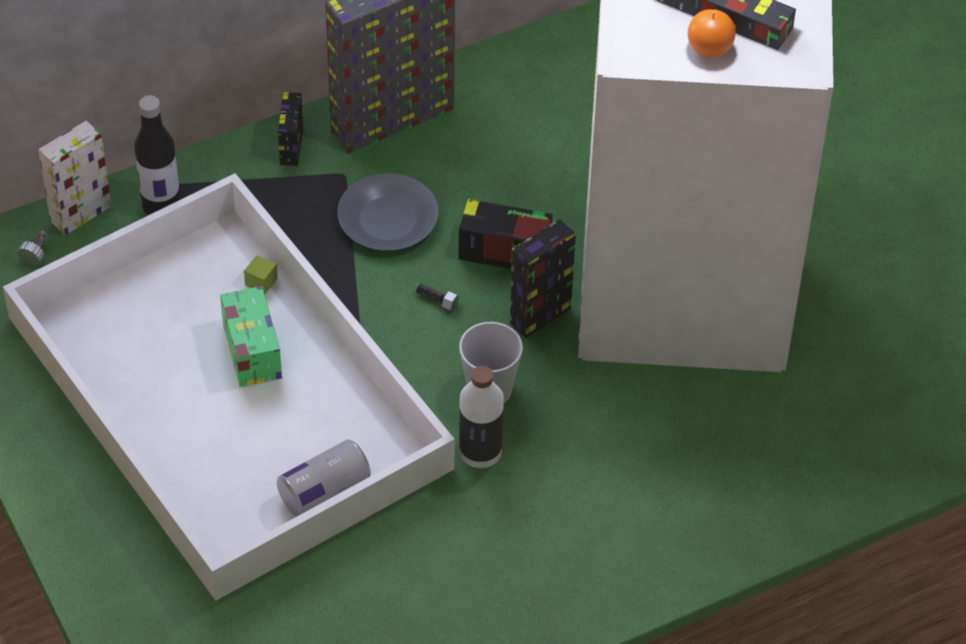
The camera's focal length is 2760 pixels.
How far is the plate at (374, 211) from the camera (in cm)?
423.6
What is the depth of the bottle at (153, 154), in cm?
421.3
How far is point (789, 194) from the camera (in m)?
3.779
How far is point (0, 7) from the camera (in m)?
4.190
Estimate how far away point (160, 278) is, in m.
4.184
